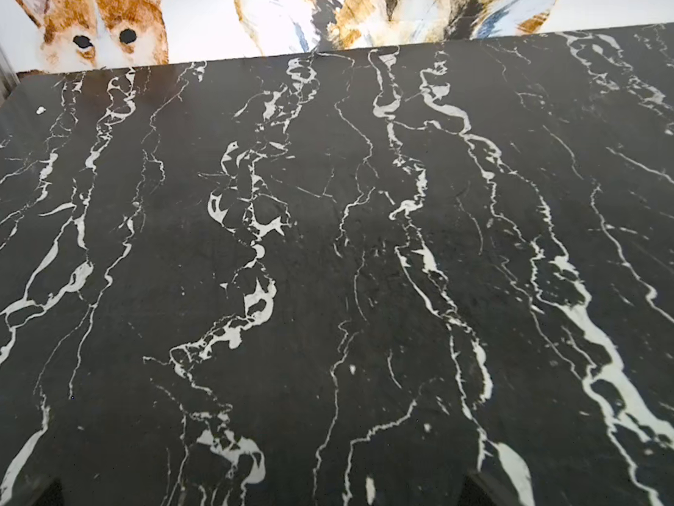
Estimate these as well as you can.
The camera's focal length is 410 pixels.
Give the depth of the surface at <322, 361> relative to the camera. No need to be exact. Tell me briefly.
Seen from the camera, the surface at <322, 361> lies at a depth of 0.19 m.
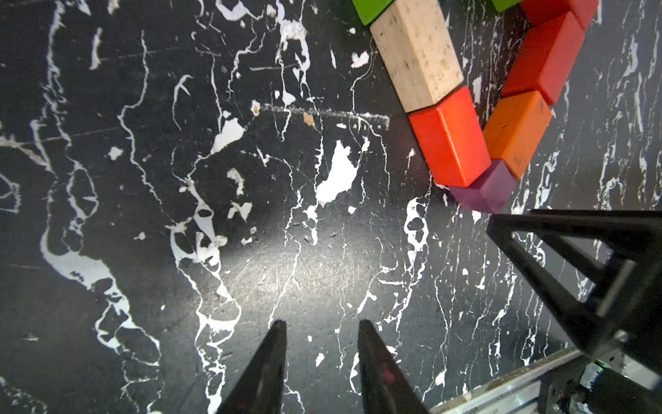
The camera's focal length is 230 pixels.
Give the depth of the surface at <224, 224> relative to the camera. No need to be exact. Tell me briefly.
Seen from the camera, the surface at <224, 224> lies at a depth of 0.14 m.
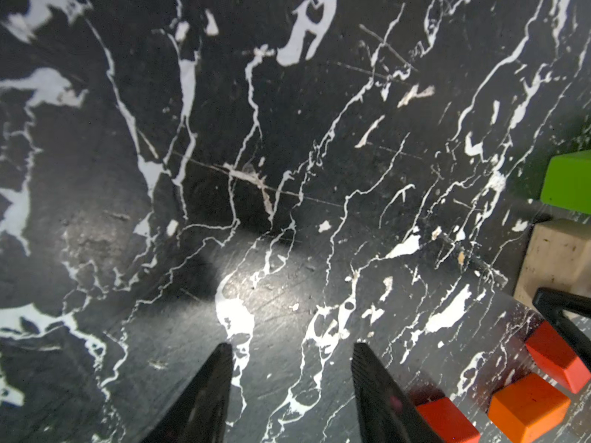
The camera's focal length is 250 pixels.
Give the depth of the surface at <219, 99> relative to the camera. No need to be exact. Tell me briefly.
Seen from the camera, the surface at <219, 99> lies at a depth of 0.09 m.
